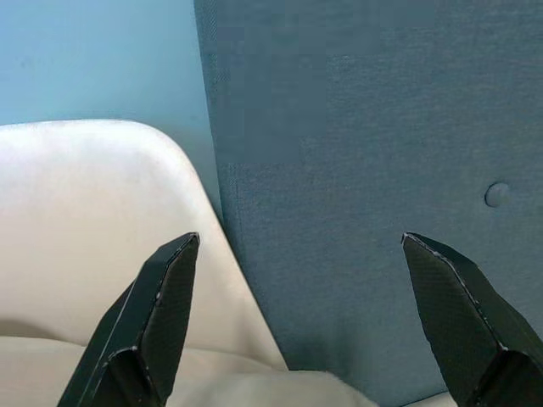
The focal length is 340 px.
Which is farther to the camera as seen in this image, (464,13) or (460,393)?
(464,13)

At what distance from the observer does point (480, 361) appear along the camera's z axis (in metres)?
0.073

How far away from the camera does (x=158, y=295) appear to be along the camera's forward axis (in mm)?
78

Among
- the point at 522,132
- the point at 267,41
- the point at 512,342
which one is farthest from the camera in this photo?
the point at 522,132

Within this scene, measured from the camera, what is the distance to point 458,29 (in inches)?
6.81

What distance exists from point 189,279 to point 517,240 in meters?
0.247

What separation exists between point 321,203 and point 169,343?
142mm

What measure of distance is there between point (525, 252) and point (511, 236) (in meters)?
0.024

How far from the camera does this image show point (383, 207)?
21.6 cm

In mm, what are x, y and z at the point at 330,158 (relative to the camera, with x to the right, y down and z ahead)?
(33, -23, 196)

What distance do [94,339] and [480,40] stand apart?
0.685 feet

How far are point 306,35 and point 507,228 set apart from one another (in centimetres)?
19.1

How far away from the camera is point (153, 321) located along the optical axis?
74mm

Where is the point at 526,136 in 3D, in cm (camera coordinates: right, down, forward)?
(15.2, -3.8, 20.8)

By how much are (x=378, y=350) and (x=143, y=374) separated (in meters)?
0.248

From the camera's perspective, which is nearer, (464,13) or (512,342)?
(512,342)

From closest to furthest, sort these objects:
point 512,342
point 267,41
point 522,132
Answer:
point 512,342 → point 267,41 → point 522,132

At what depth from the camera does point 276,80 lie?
0.566 ft

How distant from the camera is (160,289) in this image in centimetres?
7.9

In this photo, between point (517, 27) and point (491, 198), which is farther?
point (491, 198)

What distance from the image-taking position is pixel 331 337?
260mm

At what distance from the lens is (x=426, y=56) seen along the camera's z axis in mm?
177

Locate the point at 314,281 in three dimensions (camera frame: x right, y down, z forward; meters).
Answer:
(0.029, 0.055, 0.234)
